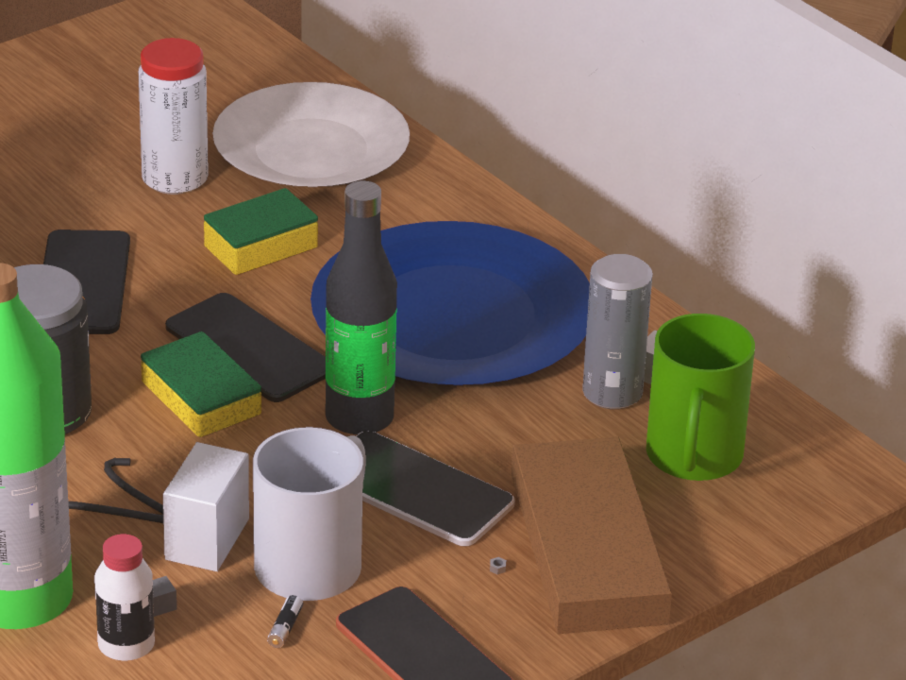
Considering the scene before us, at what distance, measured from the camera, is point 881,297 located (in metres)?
2.851

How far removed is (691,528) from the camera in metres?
2.604

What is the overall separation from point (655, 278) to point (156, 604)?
81.8cm

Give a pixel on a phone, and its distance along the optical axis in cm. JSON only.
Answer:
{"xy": [429, 491], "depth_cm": 262.0}

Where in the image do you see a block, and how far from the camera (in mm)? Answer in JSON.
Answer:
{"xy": [206, 506], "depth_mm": 2502}

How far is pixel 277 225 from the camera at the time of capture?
2890mm

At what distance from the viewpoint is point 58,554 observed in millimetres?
2459

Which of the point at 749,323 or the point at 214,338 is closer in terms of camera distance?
the point at 214,338

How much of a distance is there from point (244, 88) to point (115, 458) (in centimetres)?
62.4

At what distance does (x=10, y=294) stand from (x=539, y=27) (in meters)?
0.945

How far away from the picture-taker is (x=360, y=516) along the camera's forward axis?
2.508 meters

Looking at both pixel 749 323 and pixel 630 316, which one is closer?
pixel 630 316

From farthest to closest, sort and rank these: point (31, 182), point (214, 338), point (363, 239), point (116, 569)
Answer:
1. point (31, 182)
2. point (214, 338)
3. point (363, 239)
4. point (116, 569)

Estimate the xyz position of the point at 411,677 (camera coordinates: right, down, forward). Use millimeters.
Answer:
(-32, 263, 2431)

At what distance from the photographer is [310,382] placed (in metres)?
2.744

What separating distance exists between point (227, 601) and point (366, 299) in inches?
11.24

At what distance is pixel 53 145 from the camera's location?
305.6 cm

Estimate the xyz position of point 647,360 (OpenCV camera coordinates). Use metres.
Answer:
(0.172, 0.018, 2.754)

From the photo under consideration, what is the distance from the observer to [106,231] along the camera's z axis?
2922 mm
